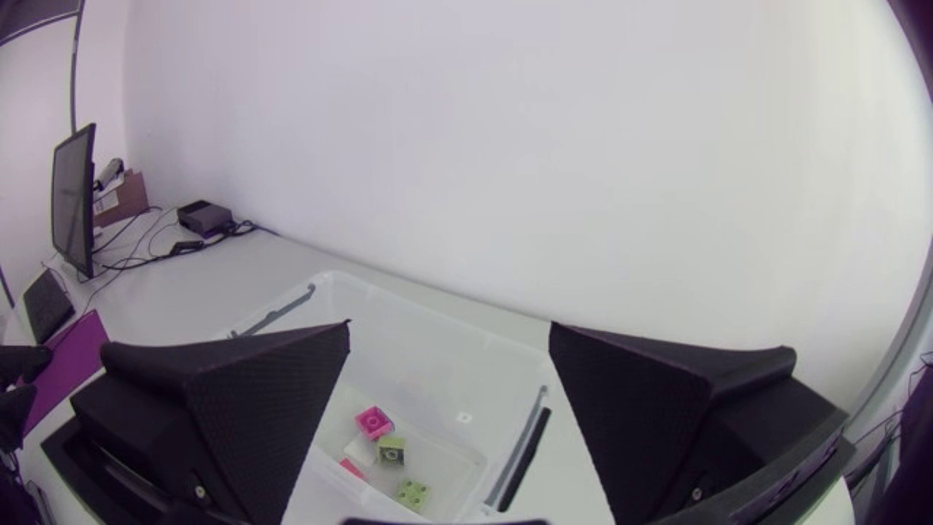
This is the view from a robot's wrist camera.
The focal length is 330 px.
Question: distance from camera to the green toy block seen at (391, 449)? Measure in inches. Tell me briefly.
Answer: Somewhere near 12.3 inches.

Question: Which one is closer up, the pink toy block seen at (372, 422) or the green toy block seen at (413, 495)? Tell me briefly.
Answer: The green toy block.

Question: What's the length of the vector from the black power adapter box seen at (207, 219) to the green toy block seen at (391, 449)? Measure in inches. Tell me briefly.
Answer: Looks like 33.9 inches.

